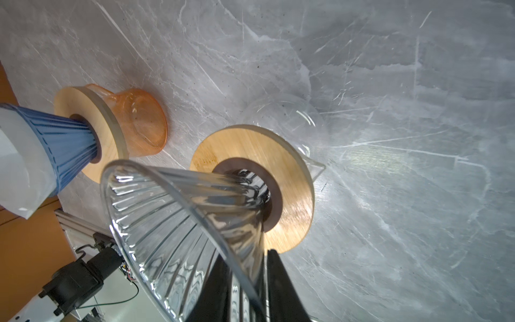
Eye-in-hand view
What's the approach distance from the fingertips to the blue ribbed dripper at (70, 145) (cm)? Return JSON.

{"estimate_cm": 11.5}

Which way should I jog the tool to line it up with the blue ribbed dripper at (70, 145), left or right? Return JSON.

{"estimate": "left"}

